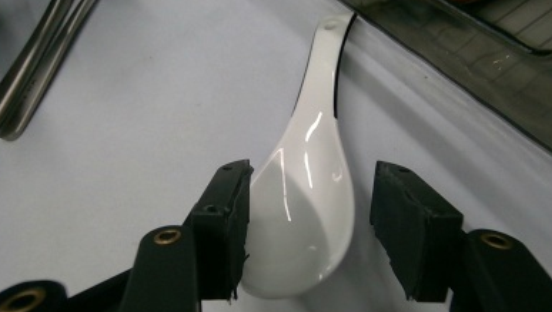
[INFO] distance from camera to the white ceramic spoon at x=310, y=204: 8.8 cm
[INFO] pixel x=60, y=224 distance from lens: 13.9 cm
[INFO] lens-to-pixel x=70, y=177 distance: 15.0 cm
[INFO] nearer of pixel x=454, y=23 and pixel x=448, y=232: pixel x=448, y=232
